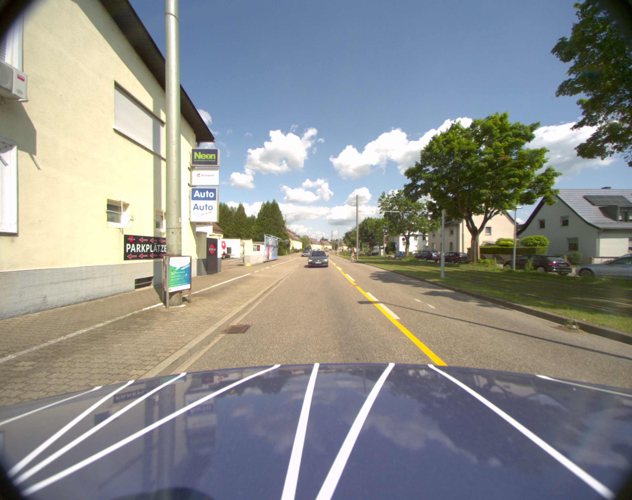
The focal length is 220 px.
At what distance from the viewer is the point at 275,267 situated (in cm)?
1964

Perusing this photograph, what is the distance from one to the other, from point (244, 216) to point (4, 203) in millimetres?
65122

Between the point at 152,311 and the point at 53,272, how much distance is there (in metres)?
2.22

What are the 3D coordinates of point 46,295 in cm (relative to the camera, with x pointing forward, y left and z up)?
(492, 600, -94)

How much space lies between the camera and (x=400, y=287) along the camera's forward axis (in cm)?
976

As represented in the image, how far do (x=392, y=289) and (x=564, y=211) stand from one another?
3159 cm

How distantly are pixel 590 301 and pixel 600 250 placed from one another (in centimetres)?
2590

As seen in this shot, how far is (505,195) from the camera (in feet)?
61.9

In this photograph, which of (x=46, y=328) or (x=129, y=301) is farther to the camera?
(x=129, y=301)

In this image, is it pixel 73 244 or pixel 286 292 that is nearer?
pixel 73 244

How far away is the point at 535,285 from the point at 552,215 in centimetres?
2571

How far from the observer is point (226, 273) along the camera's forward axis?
14307 millimetres

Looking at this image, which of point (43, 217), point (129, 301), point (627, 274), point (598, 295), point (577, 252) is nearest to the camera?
point (43, 217)

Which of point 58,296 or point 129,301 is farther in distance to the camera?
point 129,301

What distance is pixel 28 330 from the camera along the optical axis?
418cm

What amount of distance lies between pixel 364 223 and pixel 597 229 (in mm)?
42211

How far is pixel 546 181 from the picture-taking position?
1851 centimetres

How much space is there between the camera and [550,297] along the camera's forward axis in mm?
8027

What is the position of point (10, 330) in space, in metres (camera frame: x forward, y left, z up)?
(4.14, 5.72, -1.46)

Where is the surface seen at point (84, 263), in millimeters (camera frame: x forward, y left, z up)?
(5758, 6041, -271)

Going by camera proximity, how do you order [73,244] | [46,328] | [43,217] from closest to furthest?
[46,328]
[43,217]
[73,244]

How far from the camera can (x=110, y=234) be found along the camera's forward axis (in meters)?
6.48

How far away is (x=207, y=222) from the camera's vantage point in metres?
10.3
